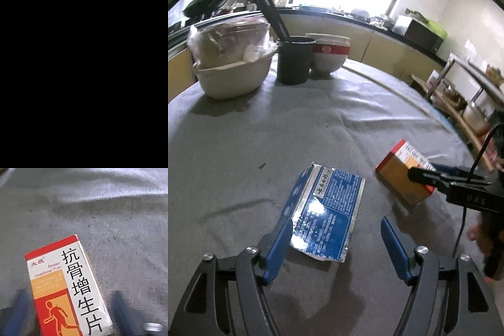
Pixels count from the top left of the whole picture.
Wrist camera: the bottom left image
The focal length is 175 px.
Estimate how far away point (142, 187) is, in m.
0.21
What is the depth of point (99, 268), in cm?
17.1
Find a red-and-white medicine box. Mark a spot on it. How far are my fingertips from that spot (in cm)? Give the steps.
Where the fingertips would meet: pixel (69, 294), depth: about 12.9 cm
Red-and-white medicine box: pixel (70, 296), depth: about 11.5 cm
Ahead = object depth - fingertip depth = 11.5 - 12.9 = -1.4 cm
Right of the fingertips: about 0.0 cm
Down from the fingertips: about -0.3 cm
Distance = sqrt(ahead^2 + right^2 + down^2) = sqrt((-1.4)^2 + 0.0^2 + (-0.3)^2) = 1.4 cm
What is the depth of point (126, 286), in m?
0.15
